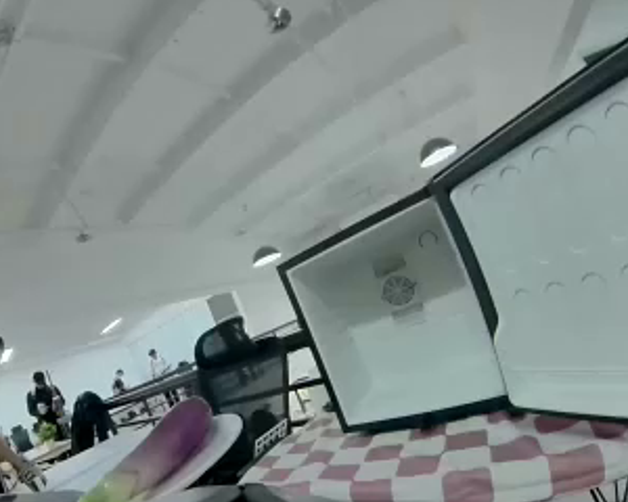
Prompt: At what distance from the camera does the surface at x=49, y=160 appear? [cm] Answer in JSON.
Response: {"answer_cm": 292.2}

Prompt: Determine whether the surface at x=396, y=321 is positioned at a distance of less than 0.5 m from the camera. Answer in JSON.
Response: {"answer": false}

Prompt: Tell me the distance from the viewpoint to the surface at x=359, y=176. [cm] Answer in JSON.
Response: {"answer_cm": 552.9}

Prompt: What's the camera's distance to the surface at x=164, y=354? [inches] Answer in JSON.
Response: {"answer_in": 188.9}

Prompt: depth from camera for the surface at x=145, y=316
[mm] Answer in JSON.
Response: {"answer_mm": 4994}

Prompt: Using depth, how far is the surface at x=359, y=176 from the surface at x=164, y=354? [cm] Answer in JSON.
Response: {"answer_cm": 449.3}

